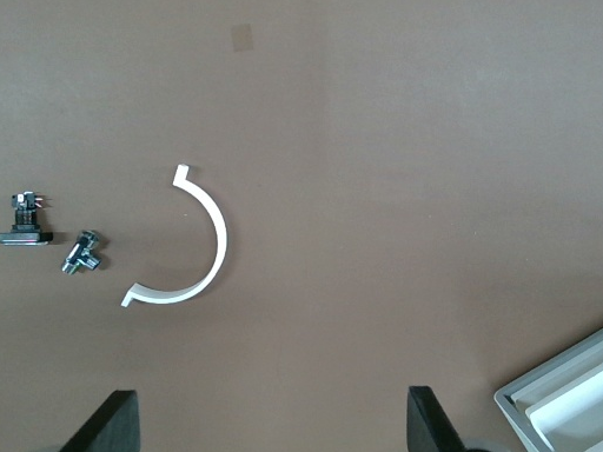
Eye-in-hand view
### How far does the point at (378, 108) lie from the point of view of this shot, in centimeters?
Around 55.8 cm.

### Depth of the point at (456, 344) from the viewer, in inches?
Around 24.1 in.

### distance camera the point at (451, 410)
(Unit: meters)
Around 0.628 m.

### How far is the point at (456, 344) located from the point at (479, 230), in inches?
Around 6.2 in.

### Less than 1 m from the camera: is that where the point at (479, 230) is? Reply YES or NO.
YES.

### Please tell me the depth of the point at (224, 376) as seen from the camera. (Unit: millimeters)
Around 618 mm.

